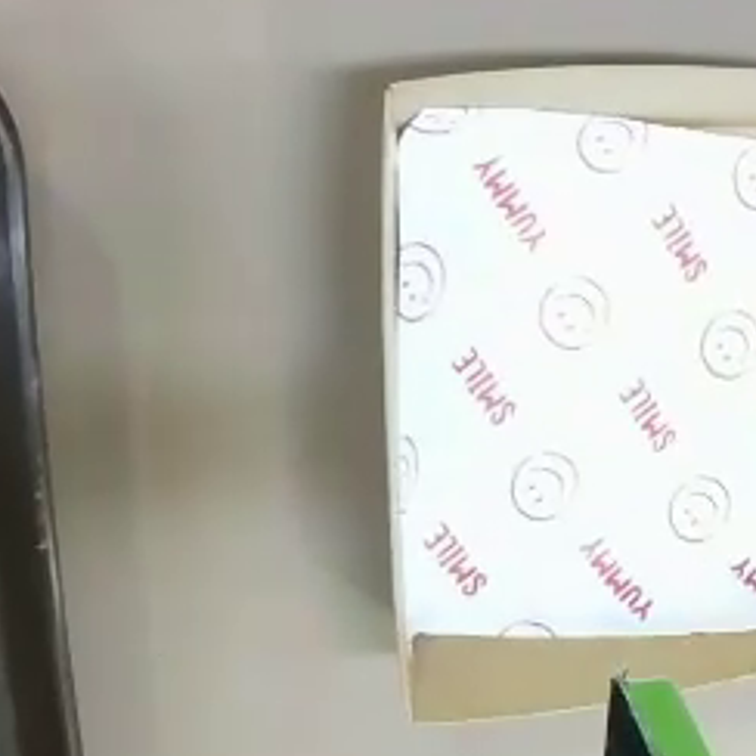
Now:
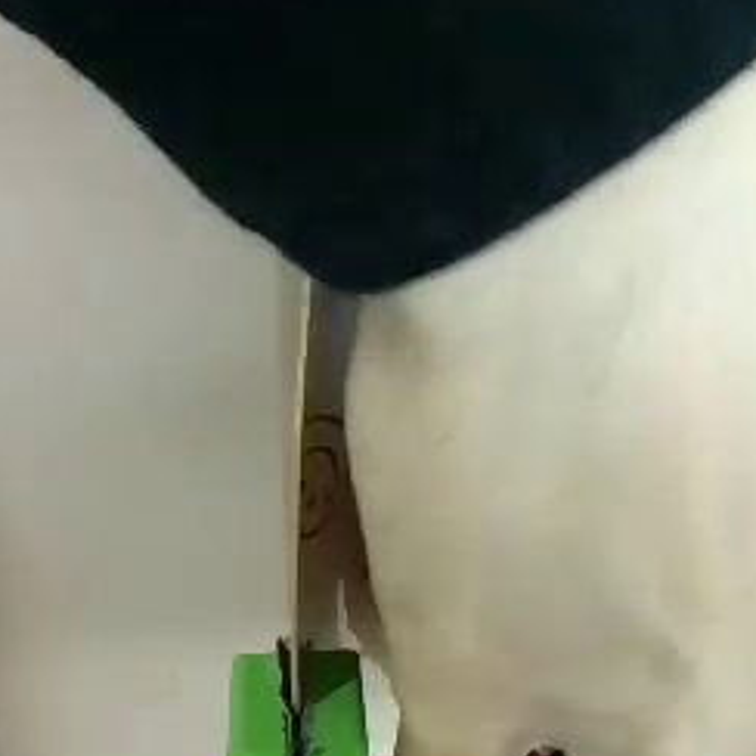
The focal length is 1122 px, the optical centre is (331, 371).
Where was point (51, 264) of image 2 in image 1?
[321, 64]
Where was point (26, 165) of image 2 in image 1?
out of view
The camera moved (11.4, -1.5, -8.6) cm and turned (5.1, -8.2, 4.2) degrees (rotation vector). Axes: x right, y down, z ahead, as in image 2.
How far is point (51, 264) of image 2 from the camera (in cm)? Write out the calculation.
Match in image 1: (321, 64)
Lens distortion: small
Without the rotation = (321, 64) rotated by (-5.1, 8.2, -4.2) degrees = (462, 163)
Shift in x = 462 − 51 = 411 px
Pixels from centre = 462 − 331 = 131 px
Depth = (focal length × move right − pixels from centre × move ahead) ÷ shift = (1122 × 11.4 − 131 × (-8.6)) ÷ 411 = (12790.8 − (-1126.6)) ÷ 411 = 13917.4 ÷ 411 = 33.9 cm
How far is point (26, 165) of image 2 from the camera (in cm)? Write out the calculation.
Match in image 1: out of view, so can't triangulate
Depth ≈ 33.1 cm
